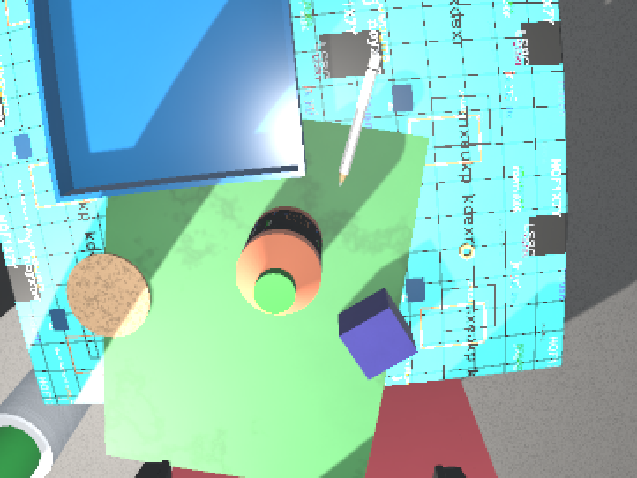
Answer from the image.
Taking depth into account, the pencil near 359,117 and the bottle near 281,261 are 154 mm apart.
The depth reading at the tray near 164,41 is 522 mm.
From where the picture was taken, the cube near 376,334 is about 541 mm away.
